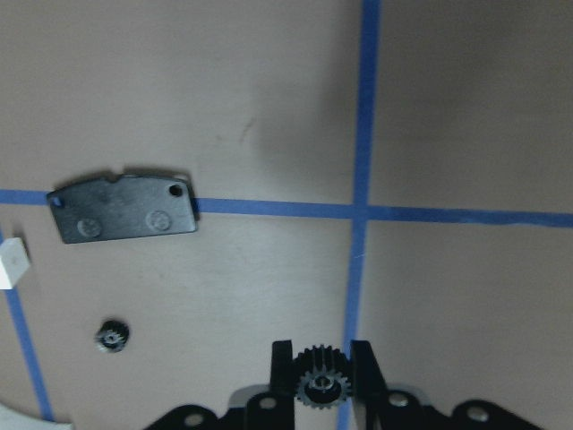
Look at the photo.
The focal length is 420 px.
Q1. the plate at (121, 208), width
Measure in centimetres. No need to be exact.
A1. ~4 centimetres

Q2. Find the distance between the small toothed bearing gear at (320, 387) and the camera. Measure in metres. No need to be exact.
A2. ~0.15 metres

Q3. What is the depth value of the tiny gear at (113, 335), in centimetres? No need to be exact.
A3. ~30 centimetres

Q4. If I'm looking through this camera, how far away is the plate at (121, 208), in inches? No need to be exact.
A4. ~10 inches

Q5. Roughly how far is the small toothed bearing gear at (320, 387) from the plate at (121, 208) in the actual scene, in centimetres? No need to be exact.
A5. ~17 centimetres

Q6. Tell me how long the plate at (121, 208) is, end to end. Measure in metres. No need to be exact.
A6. ~0.09 metres

